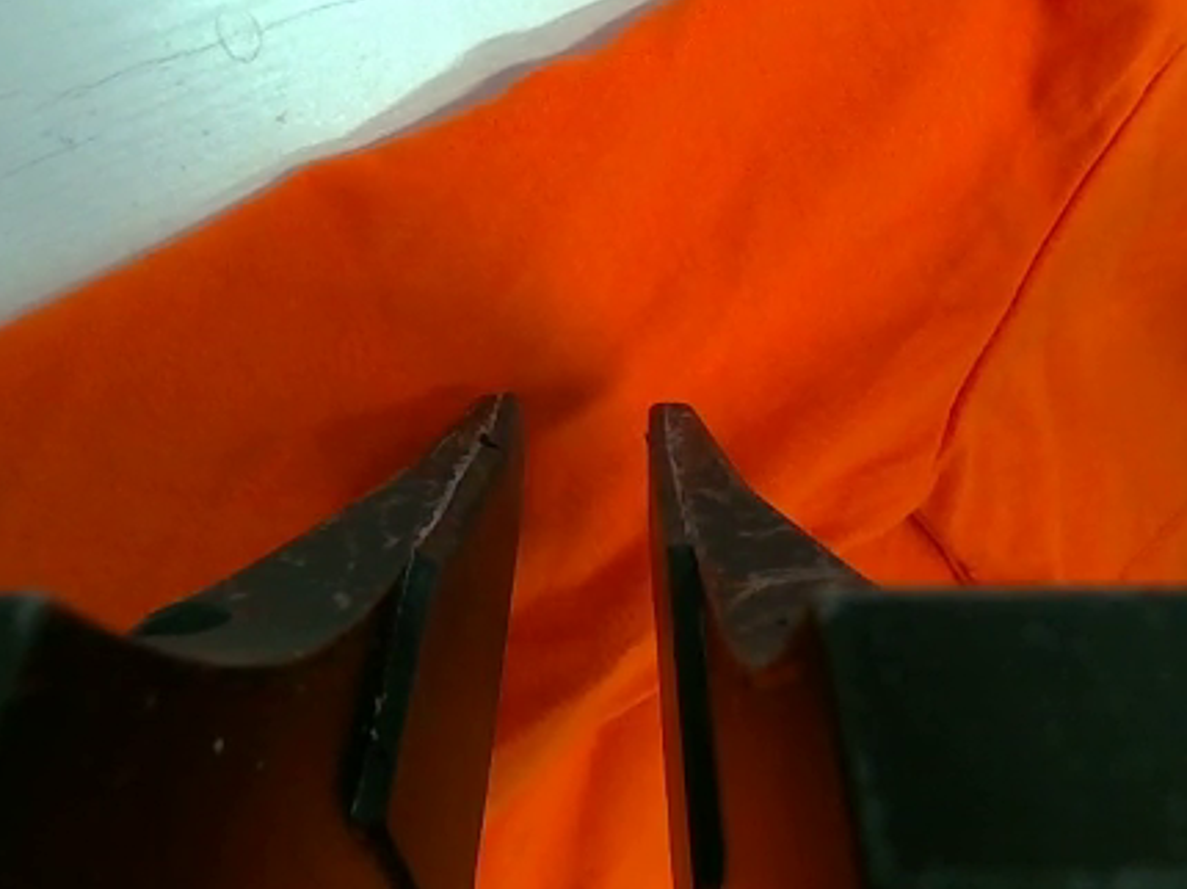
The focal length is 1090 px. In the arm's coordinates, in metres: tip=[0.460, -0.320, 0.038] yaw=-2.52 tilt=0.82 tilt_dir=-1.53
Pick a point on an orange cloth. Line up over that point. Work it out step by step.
Orange cloth: at (1031, 202)
Where the gripper would land: (549, 405)
Offset right in the picture ≈ 0.089 m
Offset up in the picture ≈ 0.025 m
Picture right, in the arm's axes = (cos(yaw), sin(yaw)) = (cos(-2.52), sin(-2.52)) = (-0.813, -0.582)
Picture up, in the arm's axes = (-sin(yaw), cos(yaw)) = (0.582, -0.813)
Move = offset right × picture right + offset up × picture up = 0.089 × (-0.813, -0.582) + 0.025 × (0.582, -0.813) = (-0.058, -0.072) m
New position = tip + move = (0.460, -0.320) + (-0.058, -0.072) = (0.402, -0.392) m
Length of the move = √((-0.058)² + (-0.072)²) = 0.092 m
Already lined up (within 0.02 m)? 0.092 ≥ 0.02, so no
